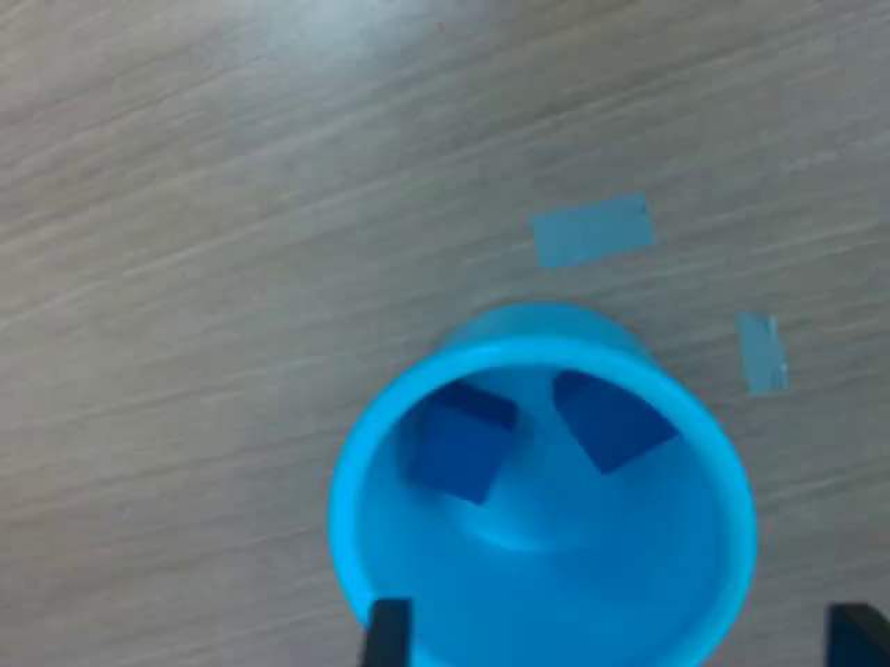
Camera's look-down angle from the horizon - 73°
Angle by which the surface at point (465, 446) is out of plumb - 87°
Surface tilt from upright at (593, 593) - 3°
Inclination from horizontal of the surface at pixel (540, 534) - 19°
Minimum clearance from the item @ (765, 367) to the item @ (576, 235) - 3.4 centimeters
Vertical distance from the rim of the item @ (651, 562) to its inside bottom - 7.2 centimeters
